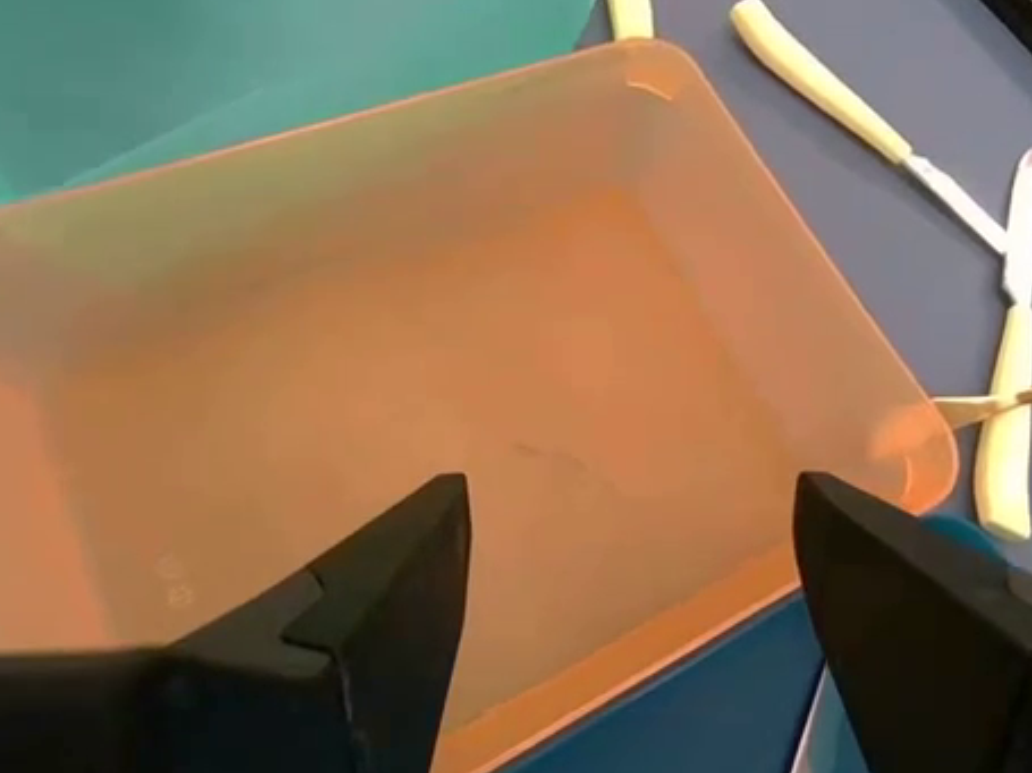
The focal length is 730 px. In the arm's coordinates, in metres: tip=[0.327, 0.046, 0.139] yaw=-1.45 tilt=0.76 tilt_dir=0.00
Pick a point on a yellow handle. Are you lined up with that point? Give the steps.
Yellow handle: at (790, 62)
Where the gripper would land if lowered vertically: (556, 617)
Error right in the image ≈ 0.109 m
Error up in the image ≈ 0.257 m
Image right, in the arm's axes = (cos(yaw), sin(yaw)) = (cos(-1.45), sin(-1.45)) = (0.121, -0.993)
Image up, in the arm's axes = (-sin(yaw), cos(yaw)) = (0.993, 0.121)
Move = error right × image right + error up × image up = 0.109 × (0.121, -0.993) + 0.257 × (0.993, 0.121) = (0.268, -0.077) m
Target = tip + move = (0.327, 0.046) + (0.268, -0.077) = (0.595, -0.031) m
Distance to move = √(0.268² + (-0.077)²) = 0.279 m
Lined up (within 0.02 m)? 0.279 ≥ 0.02, so no
